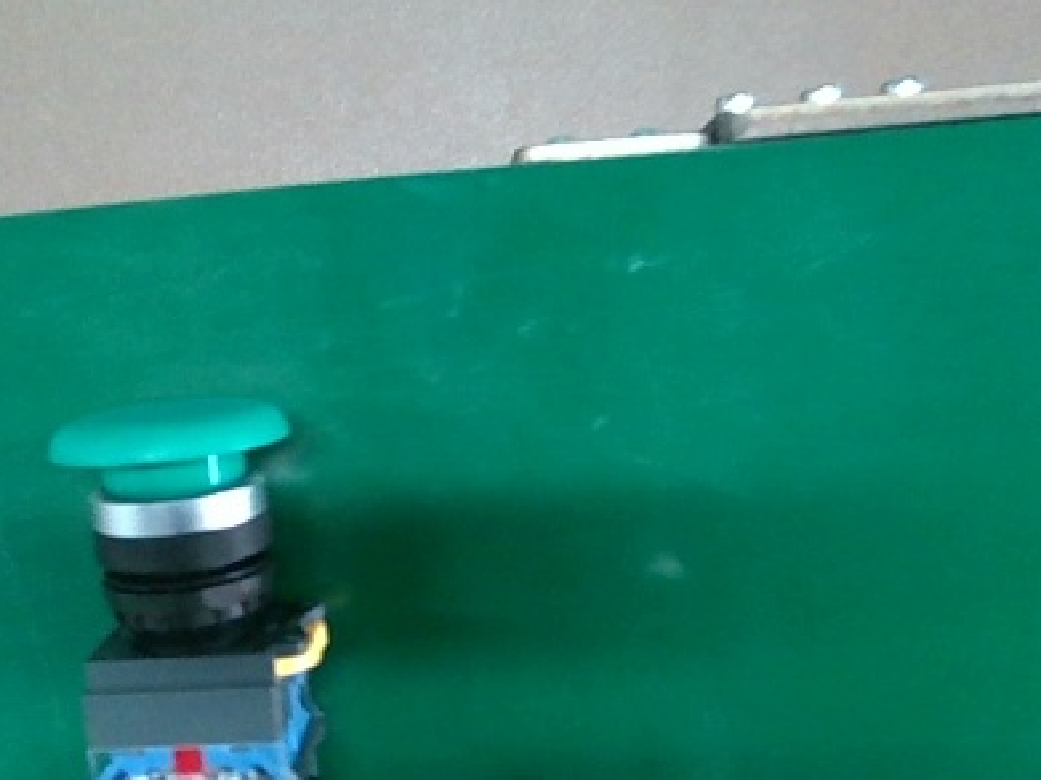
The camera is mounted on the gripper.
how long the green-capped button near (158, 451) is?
37 mm
